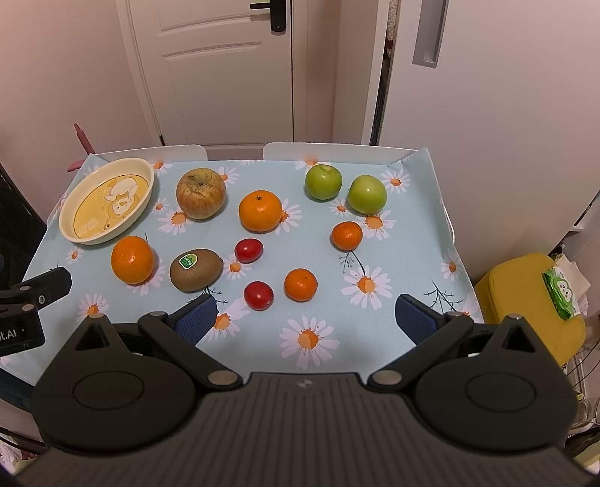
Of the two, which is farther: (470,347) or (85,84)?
(85,84)

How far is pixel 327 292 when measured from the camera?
320mm

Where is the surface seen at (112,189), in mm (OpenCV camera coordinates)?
(-356, -76, 430)

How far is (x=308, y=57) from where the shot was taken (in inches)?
41.91

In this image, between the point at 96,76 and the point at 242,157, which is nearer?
the point at 96,76

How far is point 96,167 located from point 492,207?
3.152ft

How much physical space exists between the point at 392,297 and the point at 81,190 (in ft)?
1.825

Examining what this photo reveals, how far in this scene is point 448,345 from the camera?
0.067m

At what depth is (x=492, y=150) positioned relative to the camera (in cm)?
50.0

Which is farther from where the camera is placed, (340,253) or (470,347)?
(340,253)

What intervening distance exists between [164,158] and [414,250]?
0.454 meters

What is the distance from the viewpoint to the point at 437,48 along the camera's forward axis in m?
0.355

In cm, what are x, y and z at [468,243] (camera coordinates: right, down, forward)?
(51.8, 4.3, 76.4)

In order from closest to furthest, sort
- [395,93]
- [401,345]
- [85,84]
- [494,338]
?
1. [494,338]
2. [401,345]
3. [395,93]
4. [85,84]

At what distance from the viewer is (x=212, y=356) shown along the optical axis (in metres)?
0.267

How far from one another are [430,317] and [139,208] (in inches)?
15.72

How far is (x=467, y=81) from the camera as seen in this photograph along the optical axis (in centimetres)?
39.1

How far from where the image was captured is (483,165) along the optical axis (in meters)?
0.535

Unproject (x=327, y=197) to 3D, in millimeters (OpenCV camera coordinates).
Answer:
(35, -47, 401)

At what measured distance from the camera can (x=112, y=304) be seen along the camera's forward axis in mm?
295

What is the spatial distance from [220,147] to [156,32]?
2.455 feet

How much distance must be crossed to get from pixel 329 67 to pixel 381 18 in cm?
86.6

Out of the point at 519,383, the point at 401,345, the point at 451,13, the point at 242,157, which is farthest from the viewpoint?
the point at 242,157
